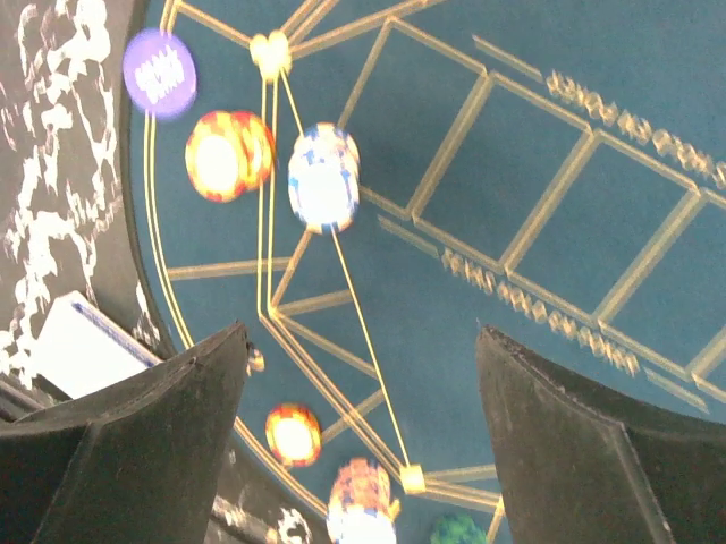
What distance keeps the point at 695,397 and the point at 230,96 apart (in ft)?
1.079

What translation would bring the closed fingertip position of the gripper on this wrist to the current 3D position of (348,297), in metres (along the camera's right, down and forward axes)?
(-0.008, -0.006, 0.137)

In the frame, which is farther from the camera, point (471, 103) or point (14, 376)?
point (14, 376)

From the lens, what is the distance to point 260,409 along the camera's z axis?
32.6cm

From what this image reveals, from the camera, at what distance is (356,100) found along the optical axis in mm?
251

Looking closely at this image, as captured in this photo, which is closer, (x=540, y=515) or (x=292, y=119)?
(x=540, y=515)

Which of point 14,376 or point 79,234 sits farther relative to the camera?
point 14,376

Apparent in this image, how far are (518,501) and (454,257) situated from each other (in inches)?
6.80

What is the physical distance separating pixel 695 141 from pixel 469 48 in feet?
0.410

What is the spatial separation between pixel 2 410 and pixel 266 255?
30.5 cm

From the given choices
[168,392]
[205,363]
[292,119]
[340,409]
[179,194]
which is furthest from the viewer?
[340,409]

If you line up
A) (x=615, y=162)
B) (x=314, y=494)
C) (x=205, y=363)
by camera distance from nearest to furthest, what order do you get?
(x=205, y=363)
(x=615, y=162)
(x=314, y=494)

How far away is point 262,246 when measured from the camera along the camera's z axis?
0.288 meters

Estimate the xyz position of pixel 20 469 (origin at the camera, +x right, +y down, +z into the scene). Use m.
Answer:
(-0.040, 0.023, 0.052)

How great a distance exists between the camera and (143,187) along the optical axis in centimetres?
29.4

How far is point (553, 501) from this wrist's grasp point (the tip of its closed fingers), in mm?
77

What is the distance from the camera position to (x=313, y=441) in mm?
312

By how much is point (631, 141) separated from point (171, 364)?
0.241 meters

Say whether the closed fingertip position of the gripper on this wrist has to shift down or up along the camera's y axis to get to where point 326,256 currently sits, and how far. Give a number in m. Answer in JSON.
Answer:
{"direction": "up", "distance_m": 0.032}

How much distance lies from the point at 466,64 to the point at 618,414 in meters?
0.210

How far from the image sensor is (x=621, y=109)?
0.743 ft

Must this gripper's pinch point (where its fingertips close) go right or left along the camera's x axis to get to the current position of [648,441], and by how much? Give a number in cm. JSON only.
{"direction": "right", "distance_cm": 3.9}

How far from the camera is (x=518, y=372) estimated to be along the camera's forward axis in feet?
0.349

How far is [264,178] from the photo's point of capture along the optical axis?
0.268 m

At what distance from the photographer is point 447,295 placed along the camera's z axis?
10.74 inches

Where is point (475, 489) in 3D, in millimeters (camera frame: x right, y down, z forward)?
(78, 148, 308)

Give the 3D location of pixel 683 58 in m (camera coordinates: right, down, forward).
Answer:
(0.156, -0.107, 0.215)
